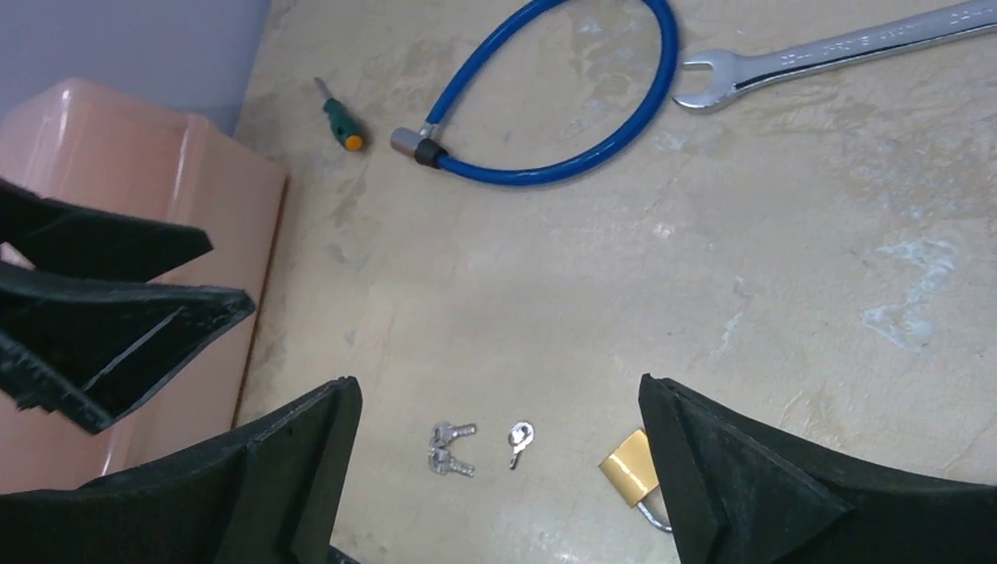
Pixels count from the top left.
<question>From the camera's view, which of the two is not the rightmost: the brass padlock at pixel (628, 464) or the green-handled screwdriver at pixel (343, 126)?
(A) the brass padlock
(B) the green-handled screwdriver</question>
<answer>(B) the green-handled screwdriver</answer>
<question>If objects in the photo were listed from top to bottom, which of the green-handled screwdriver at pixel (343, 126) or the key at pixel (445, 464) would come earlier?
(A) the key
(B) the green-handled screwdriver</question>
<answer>(B) the green-handled screwdriver</answer>
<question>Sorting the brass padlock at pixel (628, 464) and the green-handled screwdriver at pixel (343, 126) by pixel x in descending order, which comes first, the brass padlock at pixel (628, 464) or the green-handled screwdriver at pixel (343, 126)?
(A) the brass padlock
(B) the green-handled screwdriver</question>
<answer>(A) the brass padlock</answer>
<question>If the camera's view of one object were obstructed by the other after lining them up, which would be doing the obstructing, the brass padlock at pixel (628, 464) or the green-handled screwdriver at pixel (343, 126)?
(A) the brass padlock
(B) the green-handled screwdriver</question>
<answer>(A) the brass padlock</answer>
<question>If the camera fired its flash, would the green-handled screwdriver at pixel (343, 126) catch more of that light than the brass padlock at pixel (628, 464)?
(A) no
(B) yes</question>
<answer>(A) no</answer>
